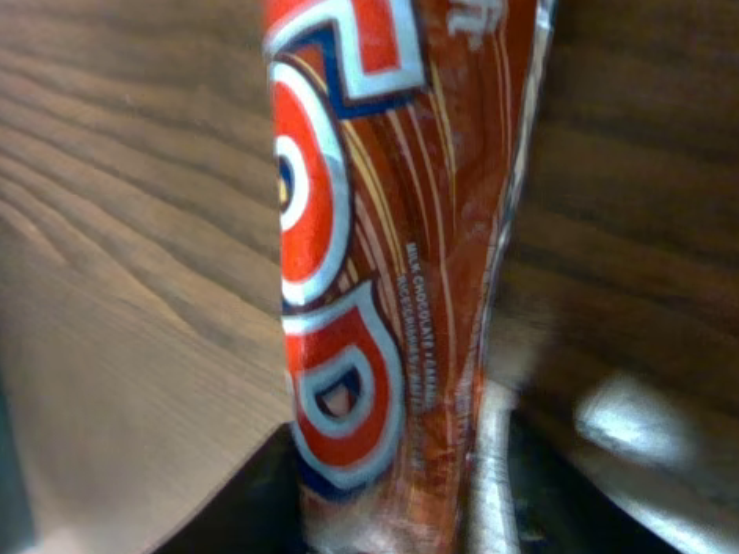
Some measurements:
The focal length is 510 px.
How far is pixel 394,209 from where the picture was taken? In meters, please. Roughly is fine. 0.07
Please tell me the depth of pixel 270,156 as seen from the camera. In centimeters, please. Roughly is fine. 11
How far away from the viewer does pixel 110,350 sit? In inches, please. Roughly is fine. 8
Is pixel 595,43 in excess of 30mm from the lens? yes
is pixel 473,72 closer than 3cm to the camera no
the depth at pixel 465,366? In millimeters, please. 81
